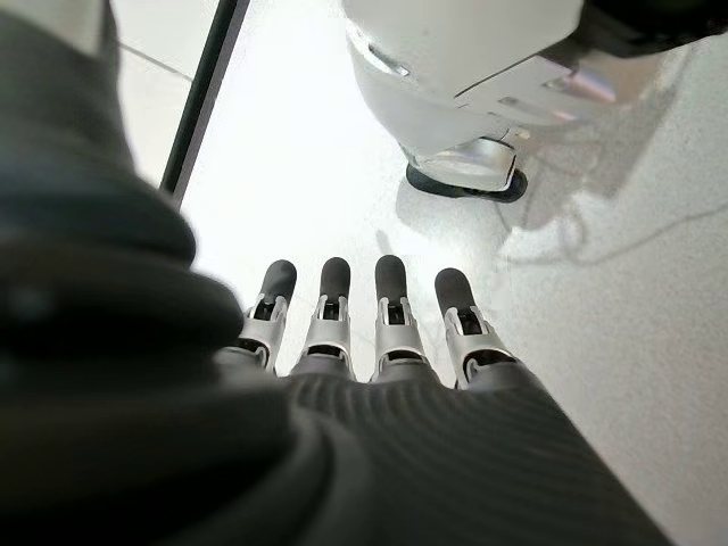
1. Camera-to-spot at pixel [636, 429] range?
[A] 44.3 cm
[B] 23.1 cm
A
2. What is the depth value of the spot at pixel [676, 327]?
[A] 28.0 cm
[B] 67.2 cm
[C] 43.4 cm
C
3. Is the spot at pixel [217, 207] farther from the camera than the spot at pixel [655, 383], or is it the other way around?
[A] the spot at pixel [217, 207]
[B] the spot at pixel [655, 383]
A
